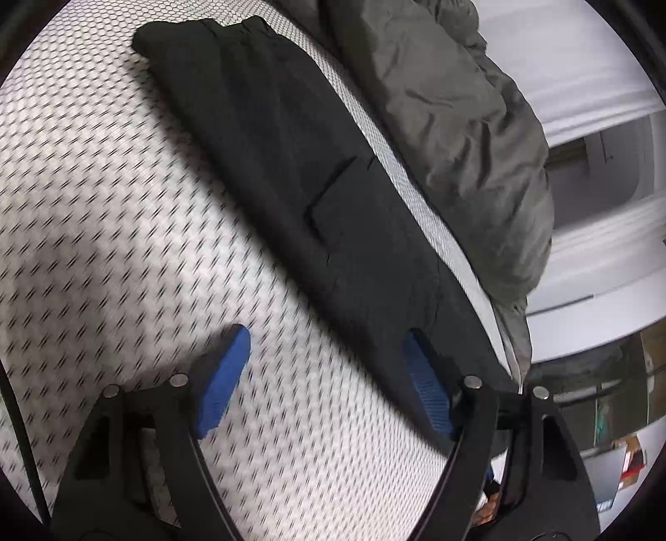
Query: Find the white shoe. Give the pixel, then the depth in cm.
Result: I can't find the white shoe in this picture.
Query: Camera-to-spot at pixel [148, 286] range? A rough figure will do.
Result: 9 cm
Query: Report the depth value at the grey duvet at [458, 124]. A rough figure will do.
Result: 32 cm
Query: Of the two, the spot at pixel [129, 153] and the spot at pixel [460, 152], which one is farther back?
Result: the spot at pixel [460, 152]
